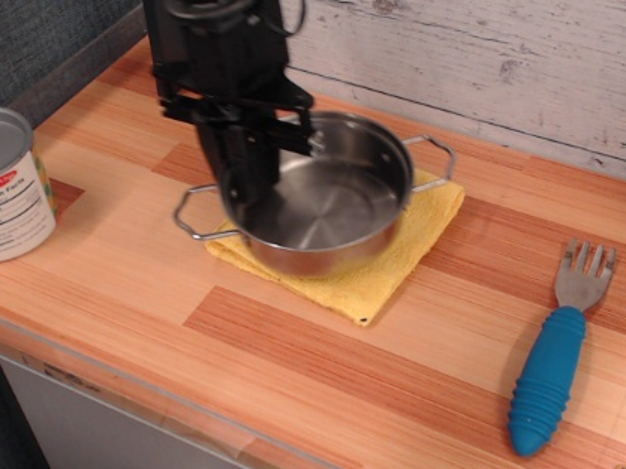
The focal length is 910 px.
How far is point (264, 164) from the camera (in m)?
0.484
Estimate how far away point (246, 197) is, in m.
0.483
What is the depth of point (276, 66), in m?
0.465
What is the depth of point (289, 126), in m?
0.451
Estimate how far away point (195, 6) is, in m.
0.423
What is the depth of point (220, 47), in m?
0.432
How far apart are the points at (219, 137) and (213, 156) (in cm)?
1.1
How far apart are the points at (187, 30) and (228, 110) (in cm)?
5.0
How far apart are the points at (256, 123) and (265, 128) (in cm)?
0.6
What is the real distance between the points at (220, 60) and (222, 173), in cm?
6.9
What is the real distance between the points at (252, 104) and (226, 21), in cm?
4.7
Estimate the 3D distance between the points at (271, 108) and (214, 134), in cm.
3.4
